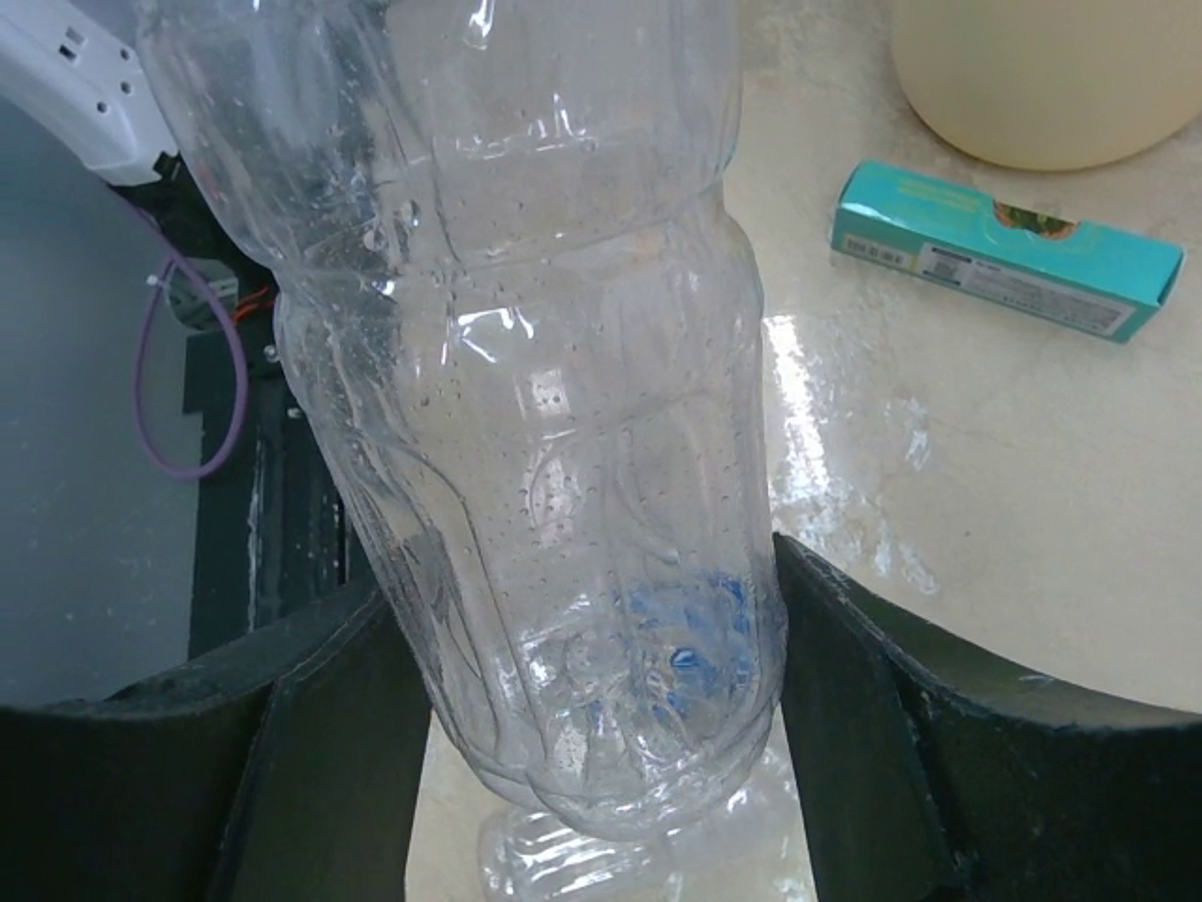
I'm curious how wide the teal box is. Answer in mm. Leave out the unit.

54

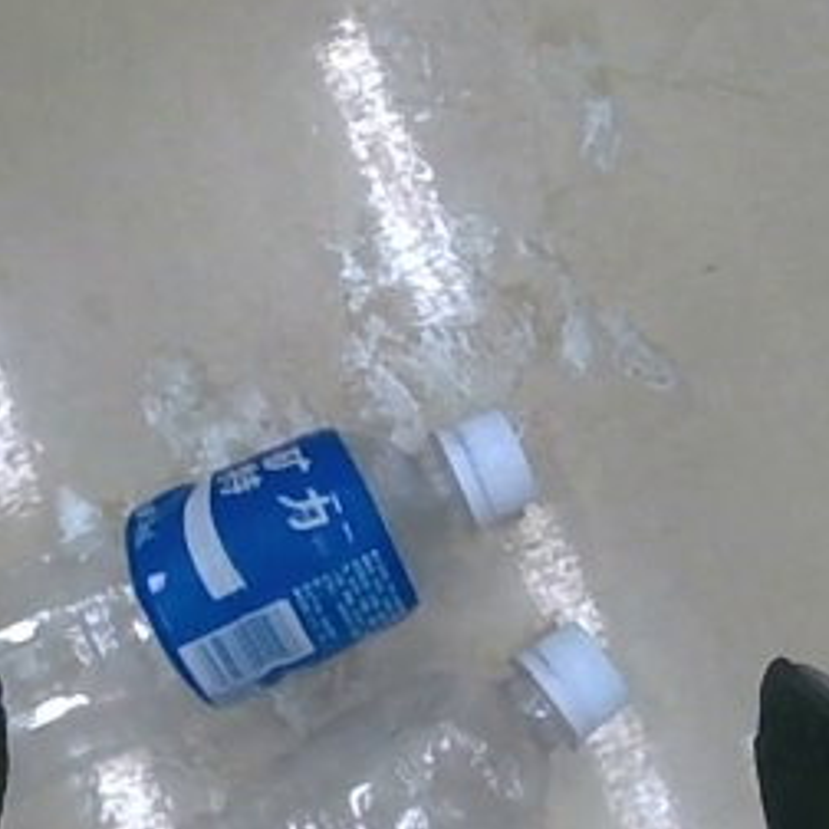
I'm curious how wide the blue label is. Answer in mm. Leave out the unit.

68

